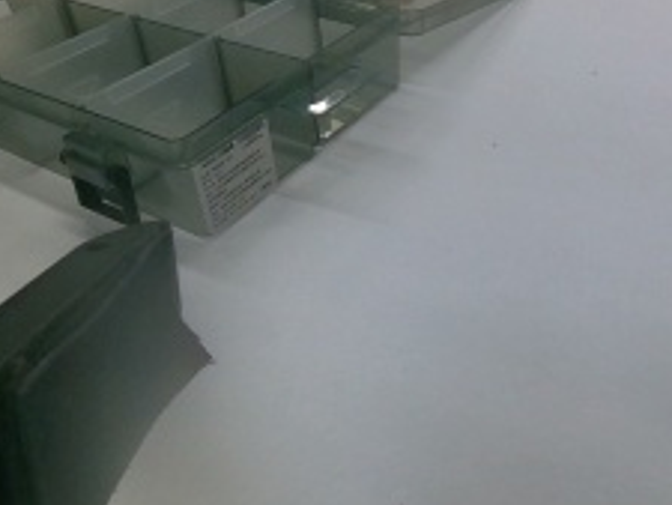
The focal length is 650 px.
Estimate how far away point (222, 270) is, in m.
0.21
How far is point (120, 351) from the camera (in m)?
0.08
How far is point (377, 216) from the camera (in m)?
0.23
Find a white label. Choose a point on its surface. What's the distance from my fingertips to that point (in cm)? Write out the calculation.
Where the fingertips would meet: pixel (471, 239), depth ≈ 11.2 cm
White label: pixel (234, 177), depth ≈ 21.9 cm
Ahead = object depth - fingertip depth = 21.9 - 11.2 = 10.7 cm
Right of the fingertips ≈ -7.1 cm
Down from the fingertips ≈ -1.4 cm
Distance = √(ahead² + right² + down²) = √(10.7² + (-7.1)² + (-1.4)²) = 12.9 cm
